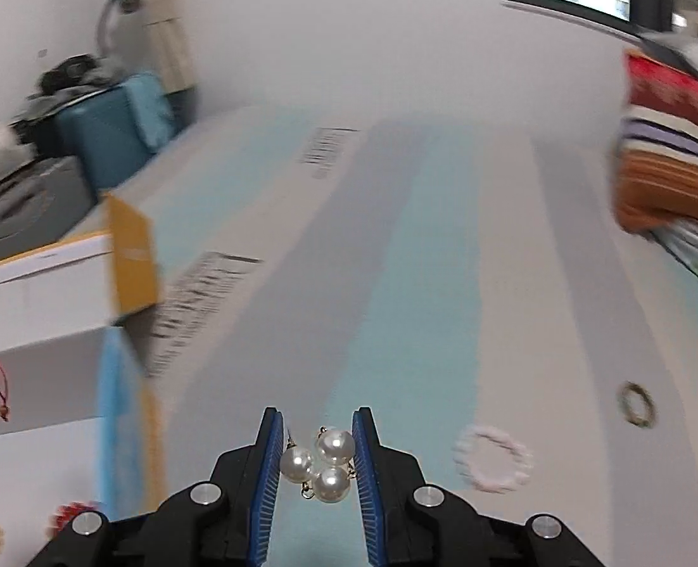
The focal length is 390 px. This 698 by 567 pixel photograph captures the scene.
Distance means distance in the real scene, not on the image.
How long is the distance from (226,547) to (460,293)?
0.49 metres

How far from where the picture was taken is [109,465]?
0.20 meters

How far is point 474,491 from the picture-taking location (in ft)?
0.96

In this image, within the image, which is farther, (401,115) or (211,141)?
(401,115)

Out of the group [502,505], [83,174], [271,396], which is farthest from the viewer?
[83,174]

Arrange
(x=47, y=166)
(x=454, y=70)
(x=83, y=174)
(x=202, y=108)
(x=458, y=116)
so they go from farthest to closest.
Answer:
(x=202, y=108) → (x=458, y=116) → (x=454, y=70) → (x=83, y=174) → (x=47, y=166)

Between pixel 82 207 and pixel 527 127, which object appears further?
pixel 527 127

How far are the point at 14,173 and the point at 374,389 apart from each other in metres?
0.94

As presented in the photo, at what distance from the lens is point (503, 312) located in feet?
1.60

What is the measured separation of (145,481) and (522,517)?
32.2 cm

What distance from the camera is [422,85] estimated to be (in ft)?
3.28

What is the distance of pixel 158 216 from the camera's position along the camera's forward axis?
71.0 cm

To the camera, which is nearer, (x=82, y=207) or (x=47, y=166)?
(x=47, y=166)

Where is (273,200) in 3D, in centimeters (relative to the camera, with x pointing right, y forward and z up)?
(-14.5, 74.9, 16.5)

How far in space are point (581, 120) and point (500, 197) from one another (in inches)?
19.81

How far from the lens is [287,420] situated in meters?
0.35

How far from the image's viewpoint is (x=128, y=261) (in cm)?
35.7

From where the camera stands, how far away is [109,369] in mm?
255

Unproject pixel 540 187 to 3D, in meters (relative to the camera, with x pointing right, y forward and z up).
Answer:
(0.433, 0.791, 0.225)

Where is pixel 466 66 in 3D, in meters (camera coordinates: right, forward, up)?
(0.332, 0.935, 0.611)

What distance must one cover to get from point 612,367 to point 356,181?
596 millimetres

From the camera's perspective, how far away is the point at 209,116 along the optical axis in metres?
1.17

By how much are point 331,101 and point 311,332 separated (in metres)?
0.88
